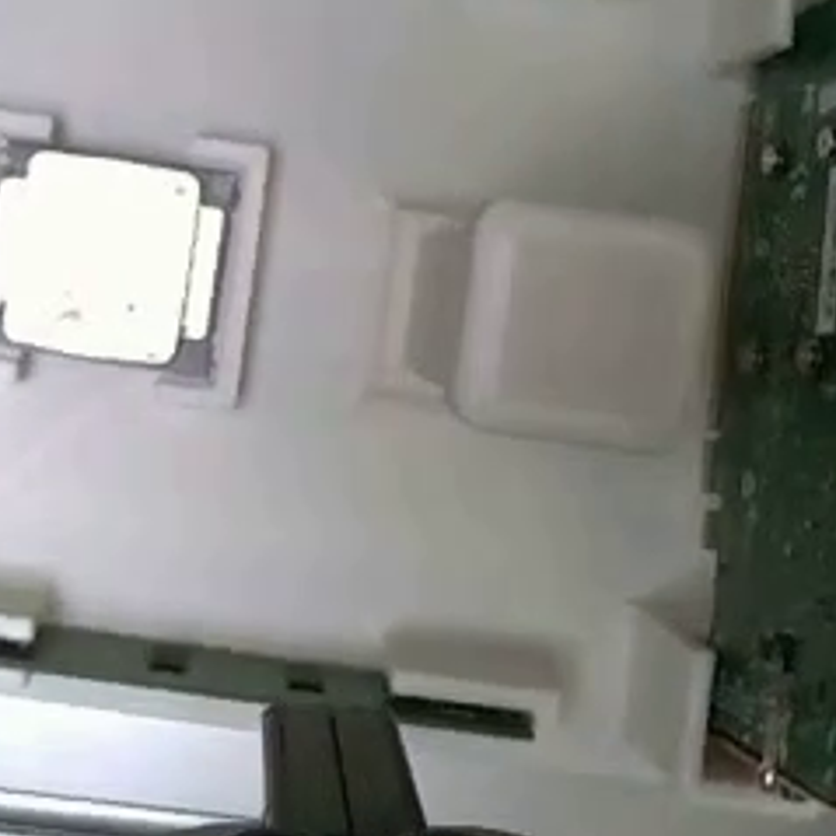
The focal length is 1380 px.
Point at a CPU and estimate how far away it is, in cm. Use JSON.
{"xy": [99, 253], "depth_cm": 29.2}
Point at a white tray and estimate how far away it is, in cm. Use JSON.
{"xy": [547, 75], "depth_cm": 30.4}
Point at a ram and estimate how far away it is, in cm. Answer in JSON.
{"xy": [131, 659], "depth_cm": 28.9}
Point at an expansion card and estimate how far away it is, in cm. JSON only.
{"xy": [834, 323], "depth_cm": 24.6}
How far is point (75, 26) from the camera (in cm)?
30.7
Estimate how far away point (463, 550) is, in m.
0.300
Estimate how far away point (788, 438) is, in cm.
25.8
